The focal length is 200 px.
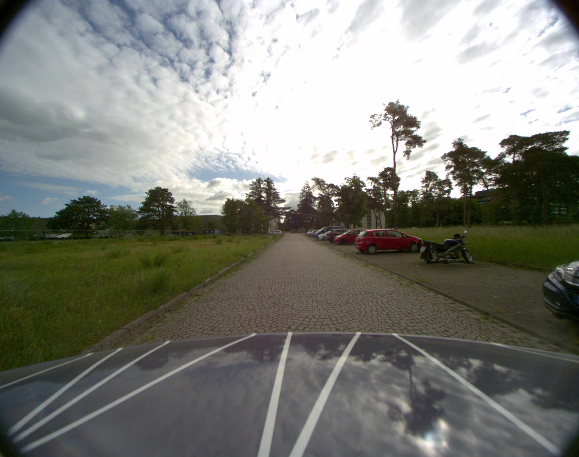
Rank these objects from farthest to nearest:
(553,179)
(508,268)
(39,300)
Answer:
(553,179)
(508,268)
(39,300)

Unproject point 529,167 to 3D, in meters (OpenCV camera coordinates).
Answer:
(44.65, -11.86, 38.03)

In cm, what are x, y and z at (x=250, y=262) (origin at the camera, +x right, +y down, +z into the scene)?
(-220, 176, 1117)

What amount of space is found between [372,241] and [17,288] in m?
13.3

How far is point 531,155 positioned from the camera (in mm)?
42059

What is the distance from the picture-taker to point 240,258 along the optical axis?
1138 cm

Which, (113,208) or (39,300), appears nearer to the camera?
(39,300)

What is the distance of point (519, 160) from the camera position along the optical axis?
43.8 metres

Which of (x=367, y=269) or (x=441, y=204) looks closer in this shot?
(x=367, y=269)

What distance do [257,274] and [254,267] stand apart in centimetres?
166

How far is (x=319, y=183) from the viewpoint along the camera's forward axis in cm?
7047

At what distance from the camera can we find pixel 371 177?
7732 centimetres

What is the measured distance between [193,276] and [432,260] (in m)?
8.93

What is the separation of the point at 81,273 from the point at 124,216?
8831 cm

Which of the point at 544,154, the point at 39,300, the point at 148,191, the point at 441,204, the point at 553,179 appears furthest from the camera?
the point at 148,191

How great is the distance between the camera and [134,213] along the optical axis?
77.2 metres

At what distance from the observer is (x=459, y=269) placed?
7946 mm

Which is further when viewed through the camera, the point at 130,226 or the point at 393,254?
the point at 130,226

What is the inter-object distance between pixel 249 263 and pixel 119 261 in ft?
23.6

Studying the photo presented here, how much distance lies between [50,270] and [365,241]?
49.2 ft

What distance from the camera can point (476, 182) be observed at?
1887 inches

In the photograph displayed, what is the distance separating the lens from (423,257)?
815 centimetres

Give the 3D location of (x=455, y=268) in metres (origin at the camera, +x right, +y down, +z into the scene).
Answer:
(6.54, 1.50, 8.07)
